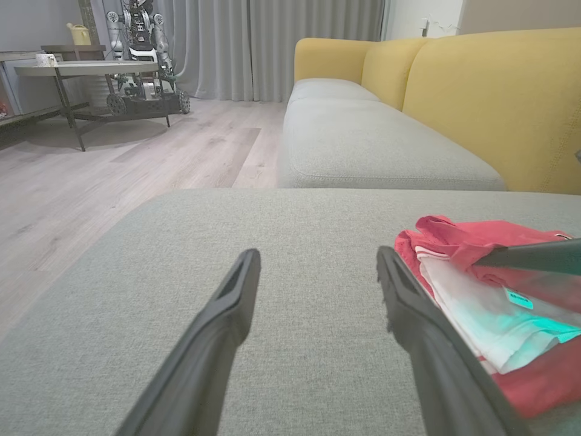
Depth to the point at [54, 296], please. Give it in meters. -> Roughly 0.307 meters.
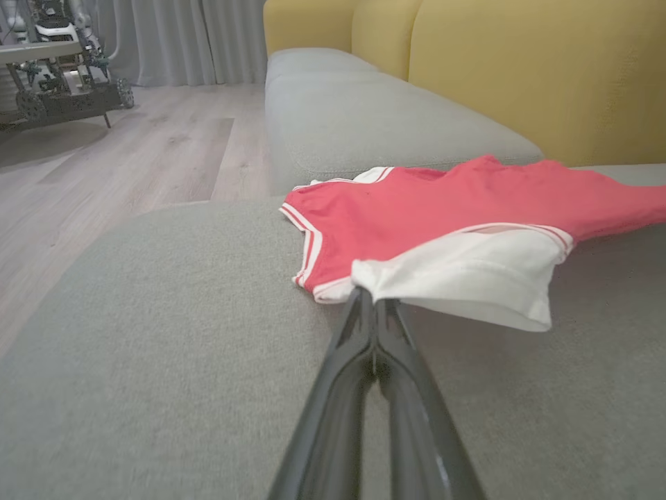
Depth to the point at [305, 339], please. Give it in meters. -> Roughly 0.230 meters.
